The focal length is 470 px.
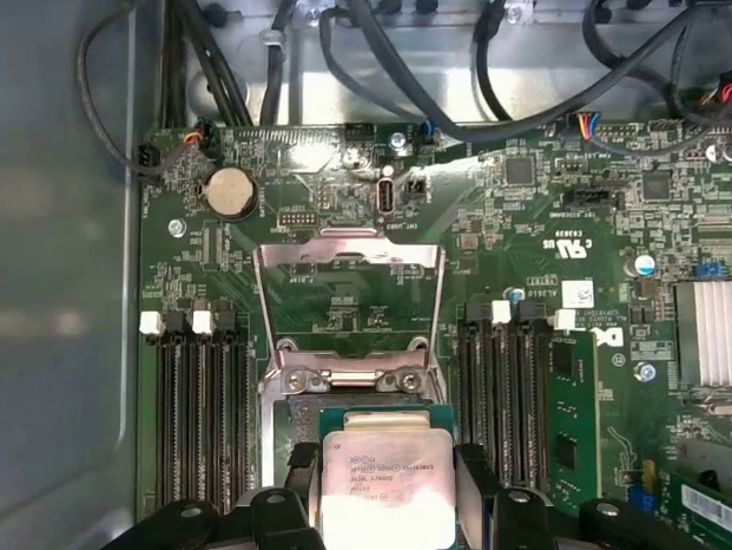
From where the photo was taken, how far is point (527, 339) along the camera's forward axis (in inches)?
7.41

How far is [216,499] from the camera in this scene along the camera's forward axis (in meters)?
0.188

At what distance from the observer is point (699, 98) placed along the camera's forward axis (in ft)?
0.665

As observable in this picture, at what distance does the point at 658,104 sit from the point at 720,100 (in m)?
0.024

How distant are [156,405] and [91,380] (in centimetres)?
3.1

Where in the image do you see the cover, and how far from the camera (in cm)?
(343, 242), 19.7 cm

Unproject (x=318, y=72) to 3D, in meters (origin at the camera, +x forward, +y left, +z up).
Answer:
(0.219, 0.022, 0.095)

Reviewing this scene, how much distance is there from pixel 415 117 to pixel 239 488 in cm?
17.7

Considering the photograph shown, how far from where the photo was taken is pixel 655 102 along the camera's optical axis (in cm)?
21.4

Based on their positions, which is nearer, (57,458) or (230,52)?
(57,458)

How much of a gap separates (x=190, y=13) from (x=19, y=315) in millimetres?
153

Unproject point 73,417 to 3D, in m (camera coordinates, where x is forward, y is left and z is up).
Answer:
(0.156, 0.099, -0.048)

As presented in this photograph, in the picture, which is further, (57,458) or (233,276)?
(233,276)

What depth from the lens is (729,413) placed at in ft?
0.618

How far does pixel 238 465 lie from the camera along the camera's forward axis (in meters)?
0.189

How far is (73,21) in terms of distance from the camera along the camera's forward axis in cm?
16.0

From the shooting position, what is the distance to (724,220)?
0.648ft

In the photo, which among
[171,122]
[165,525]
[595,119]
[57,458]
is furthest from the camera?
[171,122]
